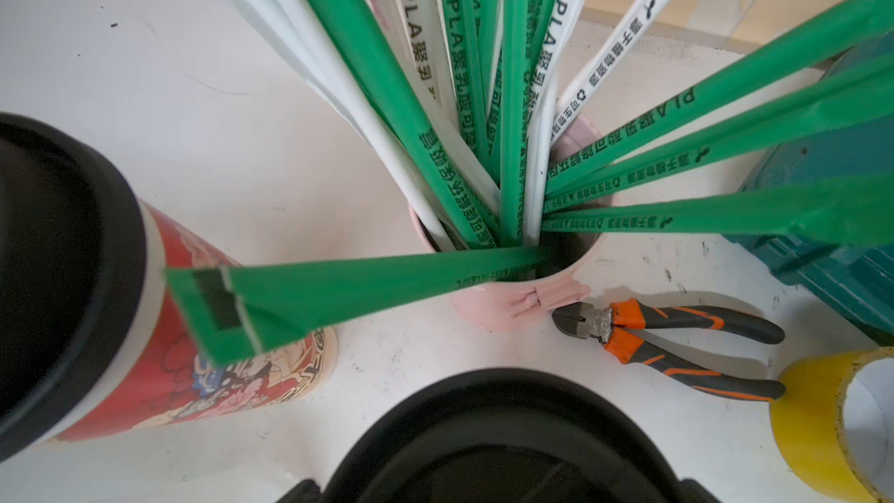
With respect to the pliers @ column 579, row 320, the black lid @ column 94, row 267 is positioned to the left in the frame.
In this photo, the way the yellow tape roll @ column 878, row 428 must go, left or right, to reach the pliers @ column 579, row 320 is left.
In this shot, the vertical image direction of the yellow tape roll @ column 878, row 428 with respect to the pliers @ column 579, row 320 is down.
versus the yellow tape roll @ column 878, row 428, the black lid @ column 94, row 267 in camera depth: closer
